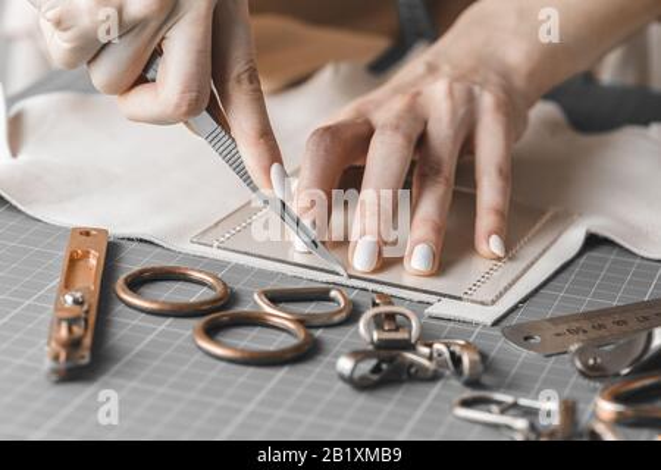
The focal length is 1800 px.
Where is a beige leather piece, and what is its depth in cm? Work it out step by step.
Pixel: (392, 273)
Edges: (196, 241), (542, 253)
Size in the image = sqrt((542 - 196)^2 + (253 - 241)^2) = 346 px
Actual size: about 12.6 cm
Distance from the camera = focal length * actual size / size in the image = 1800 * 12.6 / 346 = 65.5 cm
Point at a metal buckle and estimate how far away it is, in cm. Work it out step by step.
Pixel: (513, 420)
Edges: (453, 406), (573, 425)
Size in the image = sqrt((573 - 453)^2 + (425 - 406)^2) = 121 px
Actual size: about 3.6 cm
Distance from the camera = focal length * actual size / size in the image = 1800 * 3.6 / 121 = 53.6 cm
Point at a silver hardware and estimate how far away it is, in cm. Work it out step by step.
Pixel: (404, 351)
Edges: (340, 357), (481, 362)
Size in the image = sqrt((481 - 340)^2 + (362 - 357)^2) = 141 px
Actual size: about 4.4 cm
Distance from the camera = focal length * actual size / size in the image = 1800 * 4.4 / 141 = 56.2 cm
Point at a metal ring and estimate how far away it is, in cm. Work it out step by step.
Pixel: (251, 354)
Edges: (193, 334), (313, 342)
Size in the image = sqrt((313 - 193)^2 + (342 - 334)^2) = 120 px
Actual size: about 3.8 cm
Distance from the camera = focal length * actual size / size in the image = 1800 * 3.8 / 120 = 57.0 cm
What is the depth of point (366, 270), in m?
0.631
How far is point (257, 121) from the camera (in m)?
0.628
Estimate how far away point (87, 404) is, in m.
0.539
